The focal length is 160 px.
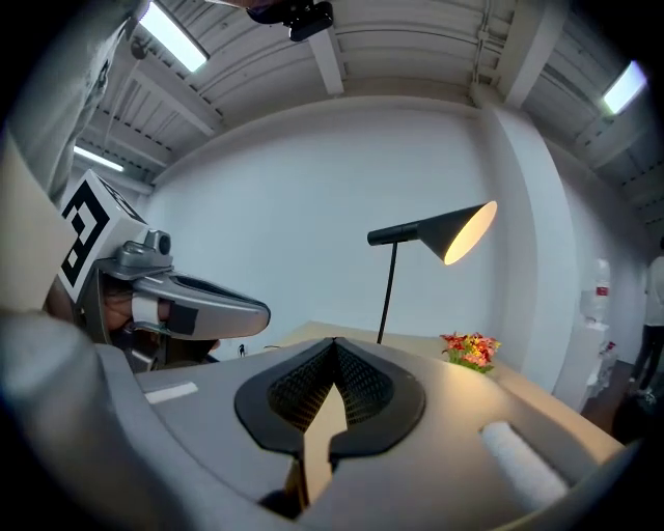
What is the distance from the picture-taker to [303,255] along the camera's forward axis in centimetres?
99.9

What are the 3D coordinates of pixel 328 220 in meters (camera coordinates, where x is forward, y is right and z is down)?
(0.985, -0.036, -0.277)

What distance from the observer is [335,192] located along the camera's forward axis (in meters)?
0.995

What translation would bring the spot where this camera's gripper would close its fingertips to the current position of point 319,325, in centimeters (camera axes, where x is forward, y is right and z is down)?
(76.4, -8.0, 30.7)

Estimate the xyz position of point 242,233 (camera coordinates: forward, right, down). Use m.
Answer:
(1.151, -0.743, -0.239)

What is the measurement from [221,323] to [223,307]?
0.012 m

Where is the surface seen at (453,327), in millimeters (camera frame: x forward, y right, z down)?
(740, 695, 371)

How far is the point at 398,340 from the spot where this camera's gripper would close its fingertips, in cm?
77.9

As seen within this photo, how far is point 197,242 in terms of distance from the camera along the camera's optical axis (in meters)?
1.317

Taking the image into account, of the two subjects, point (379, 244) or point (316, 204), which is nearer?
point (379, 244)

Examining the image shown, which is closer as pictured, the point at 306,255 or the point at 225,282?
the point at 306,255

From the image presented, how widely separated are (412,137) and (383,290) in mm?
1137

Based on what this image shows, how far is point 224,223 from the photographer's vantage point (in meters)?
1.222

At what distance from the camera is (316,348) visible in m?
0.089

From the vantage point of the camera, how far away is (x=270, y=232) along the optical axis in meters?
1.081

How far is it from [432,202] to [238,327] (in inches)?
42.93

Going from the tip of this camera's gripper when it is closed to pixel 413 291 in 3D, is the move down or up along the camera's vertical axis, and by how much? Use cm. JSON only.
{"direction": "down", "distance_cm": 10.9}

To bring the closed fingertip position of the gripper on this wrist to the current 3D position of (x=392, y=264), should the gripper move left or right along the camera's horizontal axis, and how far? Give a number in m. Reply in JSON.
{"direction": "right", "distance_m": 0.153}

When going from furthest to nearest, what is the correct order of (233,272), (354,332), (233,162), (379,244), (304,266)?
(233,162)
(233,272)
(304,266)
(354,332)
(379,244)

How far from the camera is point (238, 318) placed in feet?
0.324

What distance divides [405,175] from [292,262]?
3.103 ft

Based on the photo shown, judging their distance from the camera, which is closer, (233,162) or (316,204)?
(316,204)

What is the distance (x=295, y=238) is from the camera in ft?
3.370

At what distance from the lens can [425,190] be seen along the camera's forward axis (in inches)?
33.75

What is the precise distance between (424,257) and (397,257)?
0.158 metres

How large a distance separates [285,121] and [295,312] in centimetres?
175.4

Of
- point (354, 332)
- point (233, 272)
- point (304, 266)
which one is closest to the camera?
point (354, 332)
